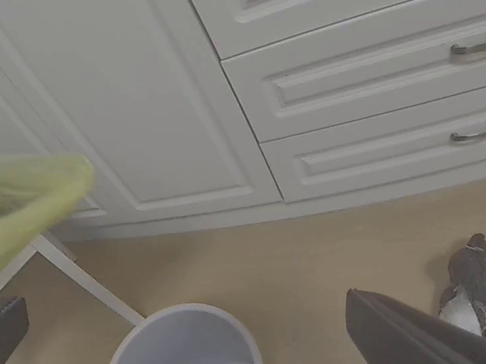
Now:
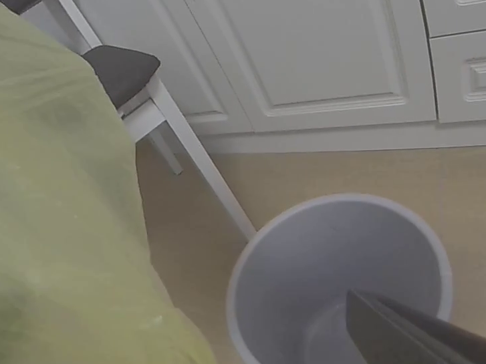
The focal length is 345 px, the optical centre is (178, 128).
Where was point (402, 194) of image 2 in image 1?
[261, 266]
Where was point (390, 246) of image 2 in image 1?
[231, 337]
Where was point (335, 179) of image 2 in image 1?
[206, 258]
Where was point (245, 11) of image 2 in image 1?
[99, 132]
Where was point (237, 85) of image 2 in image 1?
[106, 187]
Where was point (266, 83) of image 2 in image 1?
[130, 185]
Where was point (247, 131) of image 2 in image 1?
[124, 221]
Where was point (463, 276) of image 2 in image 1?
[316, 336]
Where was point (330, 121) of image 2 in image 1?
[192, 209]
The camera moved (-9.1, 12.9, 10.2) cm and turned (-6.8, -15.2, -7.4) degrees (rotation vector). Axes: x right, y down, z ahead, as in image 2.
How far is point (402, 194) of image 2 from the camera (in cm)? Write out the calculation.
Match in image 1: (261, 266)
Lens distortion: too large to triangulate
Depth by eye ≈ 58.3 cm
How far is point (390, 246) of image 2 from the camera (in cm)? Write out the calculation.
Match in image 1: (231, 337)
Lens distortion: too large to triangulate
Depth by eye ≈ 36.3 cm
